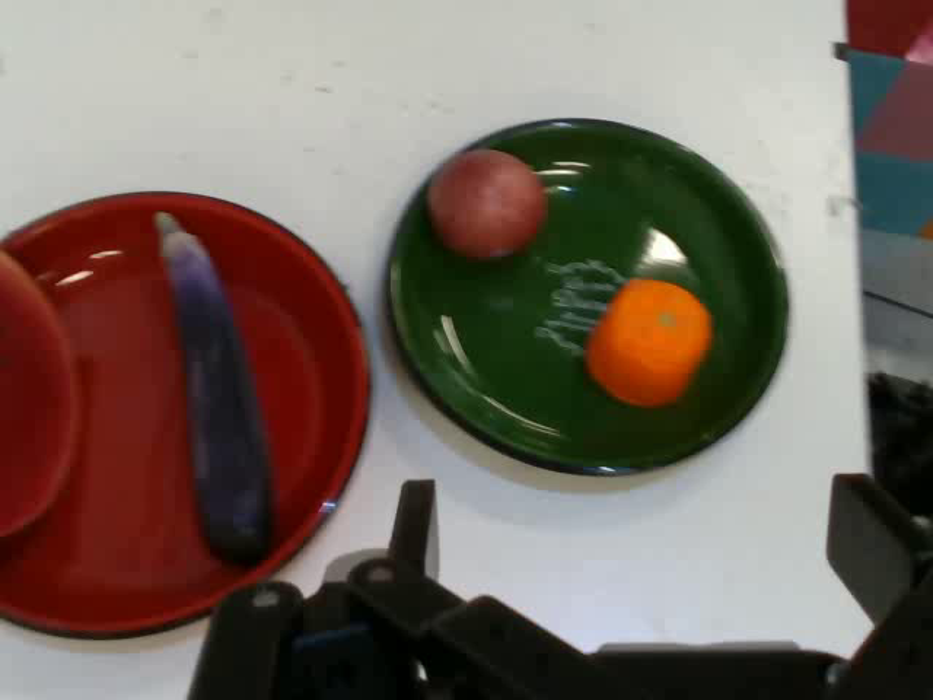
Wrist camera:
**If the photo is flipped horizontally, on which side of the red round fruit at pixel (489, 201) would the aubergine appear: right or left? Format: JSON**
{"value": "right"}

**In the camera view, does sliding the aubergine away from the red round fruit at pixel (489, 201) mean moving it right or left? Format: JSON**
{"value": "left"}

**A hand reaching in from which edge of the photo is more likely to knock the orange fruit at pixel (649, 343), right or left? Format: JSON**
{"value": "right"}

